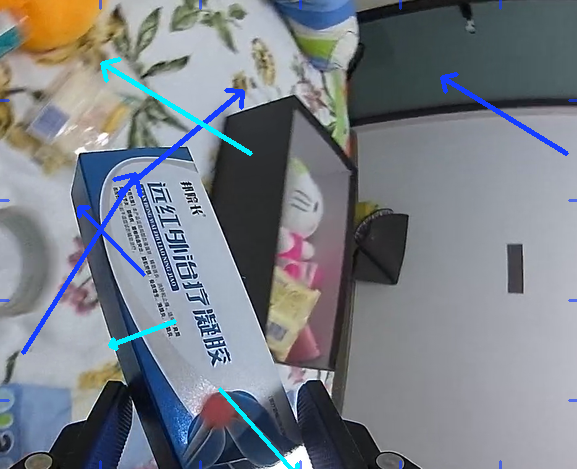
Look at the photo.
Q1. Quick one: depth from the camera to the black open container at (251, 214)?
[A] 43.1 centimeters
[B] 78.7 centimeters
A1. [A]

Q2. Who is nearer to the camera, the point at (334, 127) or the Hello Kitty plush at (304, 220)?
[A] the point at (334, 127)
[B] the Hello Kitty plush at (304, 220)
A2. [B]

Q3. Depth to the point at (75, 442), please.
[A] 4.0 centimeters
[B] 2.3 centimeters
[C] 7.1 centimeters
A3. [C]

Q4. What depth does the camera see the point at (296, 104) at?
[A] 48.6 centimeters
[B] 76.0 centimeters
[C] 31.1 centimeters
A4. [A]

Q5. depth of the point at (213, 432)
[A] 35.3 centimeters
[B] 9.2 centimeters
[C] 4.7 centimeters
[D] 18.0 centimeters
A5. [B]

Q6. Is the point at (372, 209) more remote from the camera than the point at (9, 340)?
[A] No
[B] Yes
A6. [B]

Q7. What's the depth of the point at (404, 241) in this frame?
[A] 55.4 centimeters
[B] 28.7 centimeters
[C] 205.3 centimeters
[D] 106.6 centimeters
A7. [C]

